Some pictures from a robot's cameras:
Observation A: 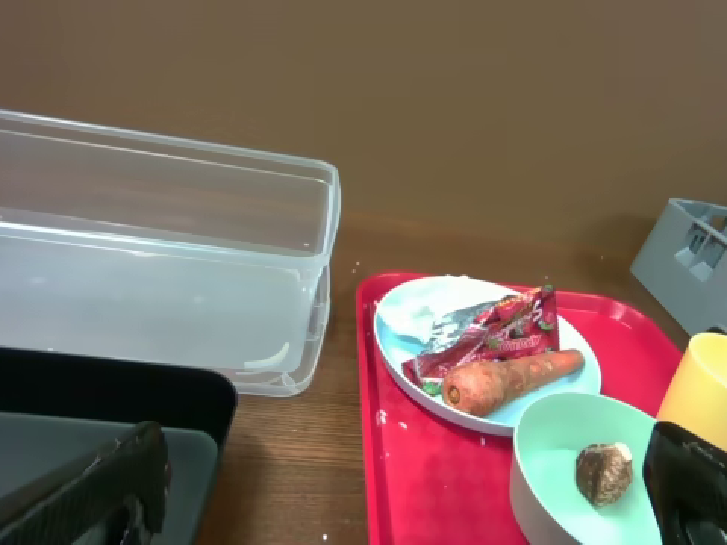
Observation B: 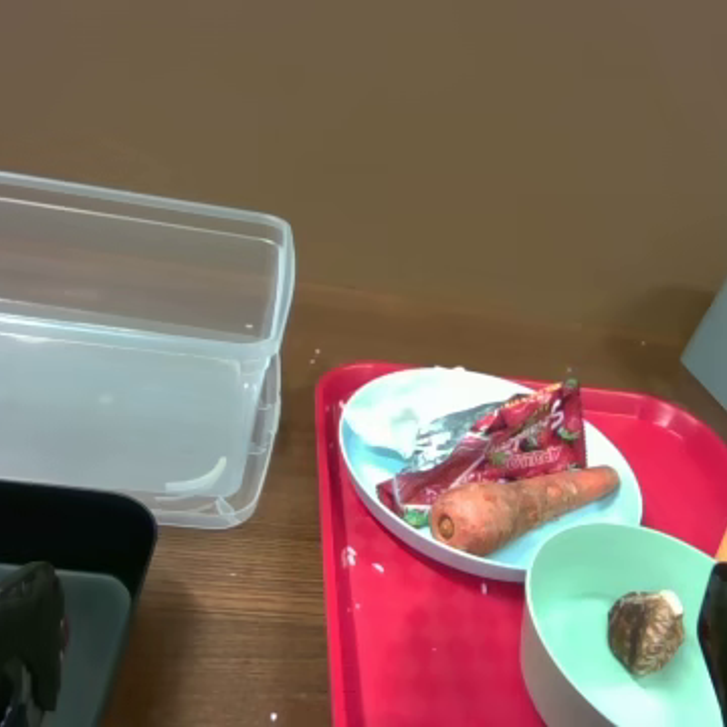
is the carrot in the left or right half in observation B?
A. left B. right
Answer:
B
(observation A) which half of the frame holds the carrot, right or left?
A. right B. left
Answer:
A
